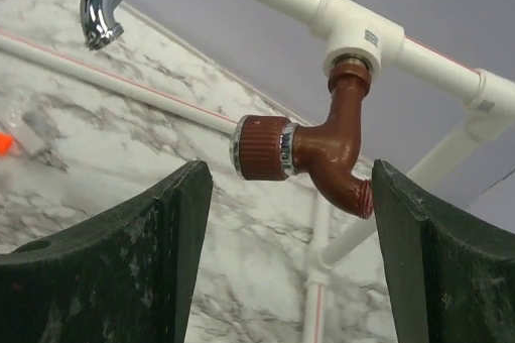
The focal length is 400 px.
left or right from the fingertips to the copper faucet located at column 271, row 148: Left
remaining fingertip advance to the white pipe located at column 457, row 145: 0.121 metres
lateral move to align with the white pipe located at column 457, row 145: 0.138 metres to the right
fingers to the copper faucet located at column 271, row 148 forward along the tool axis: 0.042 metres
